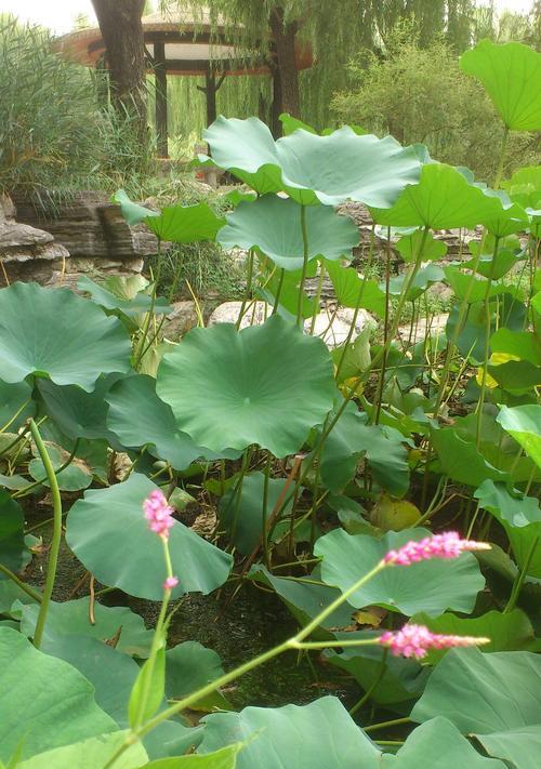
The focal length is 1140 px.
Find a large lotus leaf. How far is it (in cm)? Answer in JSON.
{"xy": [314, 162], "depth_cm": 302.5}
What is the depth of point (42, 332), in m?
2.89
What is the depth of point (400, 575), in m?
2.74
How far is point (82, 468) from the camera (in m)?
3.52
